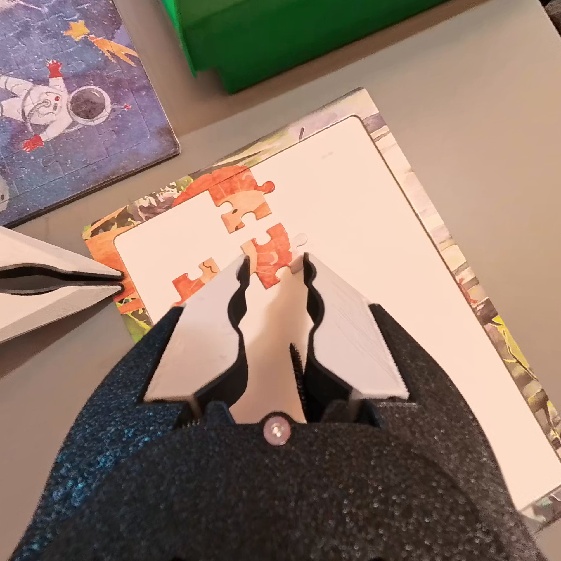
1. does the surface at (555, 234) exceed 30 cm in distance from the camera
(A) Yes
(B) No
(B) No
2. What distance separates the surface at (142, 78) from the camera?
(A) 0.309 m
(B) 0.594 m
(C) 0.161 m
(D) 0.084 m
(C) 0.161 m
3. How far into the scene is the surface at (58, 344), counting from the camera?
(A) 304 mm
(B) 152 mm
(B) 152 mm
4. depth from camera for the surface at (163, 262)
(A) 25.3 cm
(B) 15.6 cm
(B) 15.6 cm
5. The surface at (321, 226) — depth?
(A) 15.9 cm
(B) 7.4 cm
(A) 15.9 cm
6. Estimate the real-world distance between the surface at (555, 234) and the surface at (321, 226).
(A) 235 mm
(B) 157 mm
(B) 157 mm
